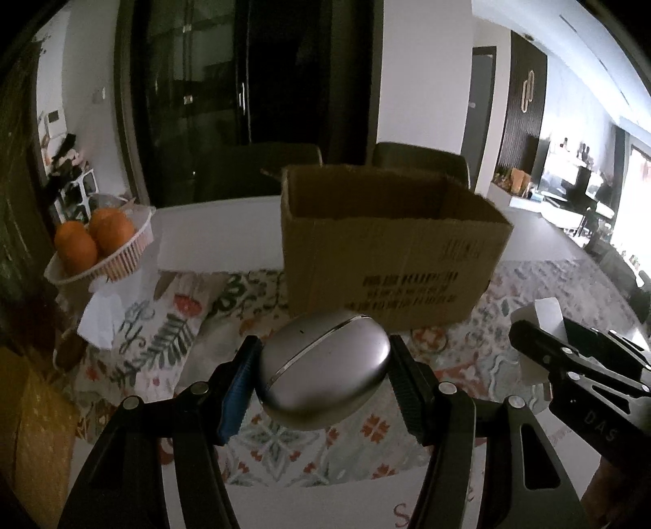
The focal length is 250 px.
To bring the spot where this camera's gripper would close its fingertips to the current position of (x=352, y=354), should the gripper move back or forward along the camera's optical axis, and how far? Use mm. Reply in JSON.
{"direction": "back", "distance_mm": 36}

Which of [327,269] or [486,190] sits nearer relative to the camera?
[327,269]

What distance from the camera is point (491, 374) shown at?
23.2 cm

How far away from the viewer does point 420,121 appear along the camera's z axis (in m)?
1.182

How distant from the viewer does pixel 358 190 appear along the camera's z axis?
31.0 centimetres

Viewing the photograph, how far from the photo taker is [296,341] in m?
0.097

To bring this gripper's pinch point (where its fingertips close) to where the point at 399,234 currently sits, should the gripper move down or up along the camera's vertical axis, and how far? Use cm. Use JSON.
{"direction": "up", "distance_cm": 6.9}

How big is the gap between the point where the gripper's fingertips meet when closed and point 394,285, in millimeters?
125

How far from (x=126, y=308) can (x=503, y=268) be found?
0.588m

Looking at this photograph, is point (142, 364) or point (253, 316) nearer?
point (142, 364)

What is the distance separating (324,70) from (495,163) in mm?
2161

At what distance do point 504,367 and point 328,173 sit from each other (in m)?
0.331

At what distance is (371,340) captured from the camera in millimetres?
100

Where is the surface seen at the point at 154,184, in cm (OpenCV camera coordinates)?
(-114.0, -62.4, 133.2)

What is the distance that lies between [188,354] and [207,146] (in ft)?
4.796

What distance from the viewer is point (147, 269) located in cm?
22.4

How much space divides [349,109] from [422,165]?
2.850 ft

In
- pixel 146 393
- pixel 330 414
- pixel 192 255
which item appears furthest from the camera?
pixel 192 255

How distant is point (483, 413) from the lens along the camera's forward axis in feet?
0.200

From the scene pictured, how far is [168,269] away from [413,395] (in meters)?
0.419

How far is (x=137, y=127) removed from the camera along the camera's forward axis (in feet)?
3.355

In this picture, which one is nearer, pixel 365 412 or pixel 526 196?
pixel 365 412

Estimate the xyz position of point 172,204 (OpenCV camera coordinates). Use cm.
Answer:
(-104.2, -50.3, 145.9)

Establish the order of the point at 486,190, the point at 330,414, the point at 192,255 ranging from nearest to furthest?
the point at 330,414 → the point at 192,255 → the point at 486,190

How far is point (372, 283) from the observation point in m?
0.226

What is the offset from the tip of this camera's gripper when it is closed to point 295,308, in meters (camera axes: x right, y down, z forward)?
(-0.026, -0.004, 0.107)

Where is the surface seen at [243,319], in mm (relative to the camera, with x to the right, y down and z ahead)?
(-99, 53, 298)
